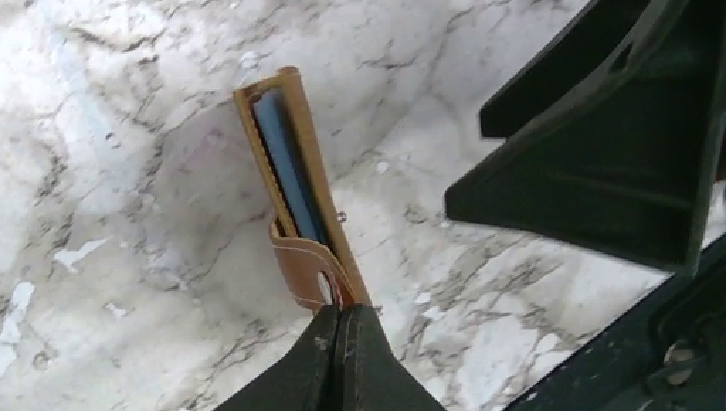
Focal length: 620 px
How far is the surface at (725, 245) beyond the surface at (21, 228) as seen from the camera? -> 19.2 centimetres.
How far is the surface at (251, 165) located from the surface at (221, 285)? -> About 5.0 centimetres.
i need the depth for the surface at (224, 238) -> Estimated at 24.7 centimetres.
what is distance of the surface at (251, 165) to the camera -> I'd estimate 25.0 centimetres.
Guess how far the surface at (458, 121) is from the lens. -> 29.6 centimetres.
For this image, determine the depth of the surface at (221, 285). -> It's roughly 24.8 centimetres from the lens.
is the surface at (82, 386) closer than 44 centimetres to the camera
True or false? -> true
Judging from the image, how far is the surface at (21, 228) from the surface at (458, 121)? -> The distance is about 19.0 centimetres.
